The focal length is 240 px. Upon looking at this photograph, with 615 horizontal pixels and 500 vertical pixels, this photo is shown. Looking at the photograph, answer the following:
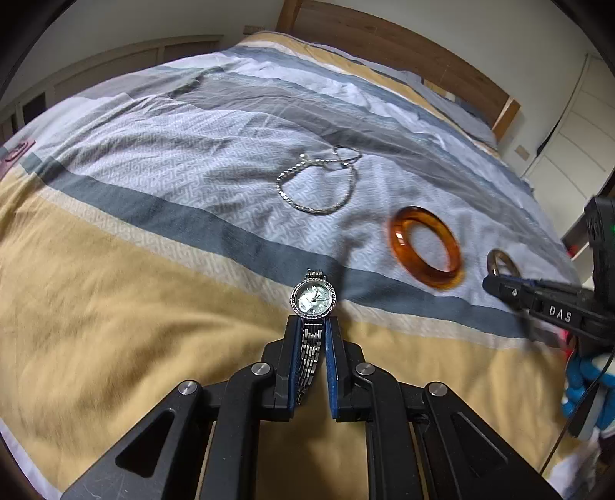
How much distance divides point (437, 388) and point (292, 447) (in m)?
0.062

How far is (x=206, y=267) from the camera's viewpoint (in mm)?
116

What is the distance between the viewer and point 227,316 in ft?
0.349

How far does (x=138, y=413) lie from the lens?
63 mm

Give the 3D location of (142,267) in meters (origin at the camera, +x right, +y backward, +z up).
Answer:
(-0.090, -0.102, -0.003)

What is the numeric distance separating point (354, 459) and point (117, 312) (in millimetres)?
128

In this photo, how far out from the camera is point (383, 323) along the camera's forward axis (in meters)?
0.131

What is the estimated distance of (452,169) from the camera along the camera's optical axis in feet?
1.183

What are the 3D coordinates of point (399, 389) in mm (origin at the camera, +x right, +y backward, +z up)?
(27, -64, -40)

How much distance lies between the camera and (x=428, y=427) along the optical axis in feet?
0.167

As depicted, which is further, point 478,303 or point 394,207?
point 394,207

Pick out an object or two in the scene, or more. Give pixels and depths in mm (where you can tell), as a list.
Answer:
- silver chain (319,184)
- watch (313,304): 111 mm
- bed (115,308): 85 mm
- amber bangle (425,245)

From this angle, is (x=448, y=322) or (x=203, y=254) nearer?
(x=203, y=254)

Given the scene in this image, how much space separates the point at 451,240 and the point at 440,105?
4.562 ft

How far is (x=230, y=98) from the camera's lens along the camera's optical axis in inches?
10.43

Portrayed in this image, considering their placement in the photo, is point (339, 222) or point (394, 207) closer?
point (339, 222)

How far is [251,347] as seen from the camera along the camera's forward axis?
10.2cm

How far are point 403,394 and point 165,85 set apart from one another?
478 mm
